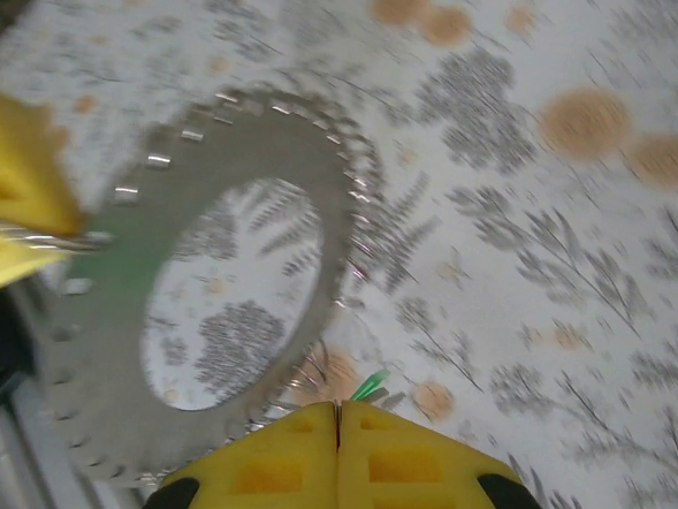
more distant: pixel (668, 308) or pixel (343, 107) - pixel (343, 107)
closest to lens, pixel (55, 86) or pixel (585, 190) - pixel (585, 190)
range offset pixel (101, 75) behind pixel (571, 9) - 12.9cm
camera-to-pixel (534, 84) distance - 25.0cm
